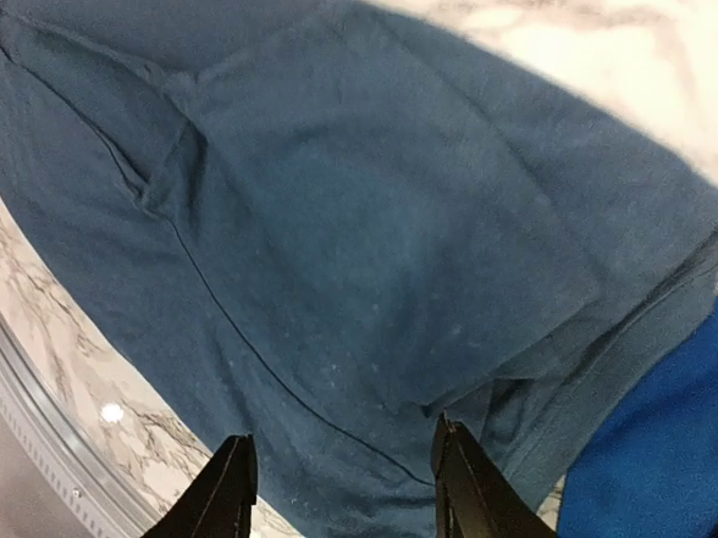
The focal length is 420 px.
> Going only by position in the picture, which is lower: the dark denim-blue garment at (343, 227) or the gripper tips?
The gripper tips
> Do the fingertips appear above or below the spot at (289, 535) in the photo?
Above
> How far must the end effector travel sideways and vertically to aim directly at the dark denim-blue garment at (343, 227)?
Right 5 mm and up 16 mm
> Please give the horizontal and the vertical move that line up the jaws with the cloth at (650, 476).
Right 129 mm and down 50 mm
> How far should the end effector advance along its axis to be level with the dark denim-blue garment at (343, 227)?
99 mm
